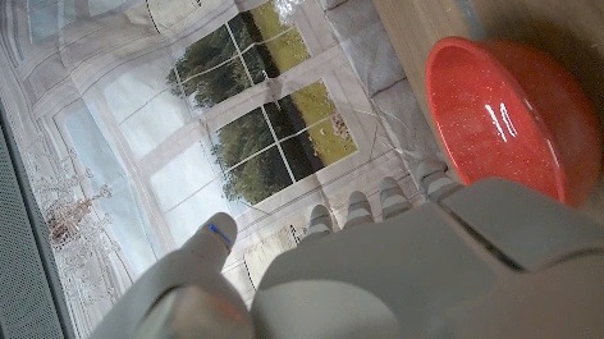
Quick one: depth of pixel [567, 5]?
~15.5 centimeters.
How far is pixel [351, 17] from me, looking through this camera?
~52.5 centimeters.
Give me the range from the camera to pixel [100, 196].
~60.4 centimeters.
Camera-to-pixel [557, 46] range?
~17.3 centimeters.
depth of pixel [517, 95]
~14.8 centimeters.
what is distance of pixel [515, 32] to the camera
~20.3 centimeters.
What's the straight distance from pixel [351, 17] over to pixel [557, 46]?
~40.8 centimeters.
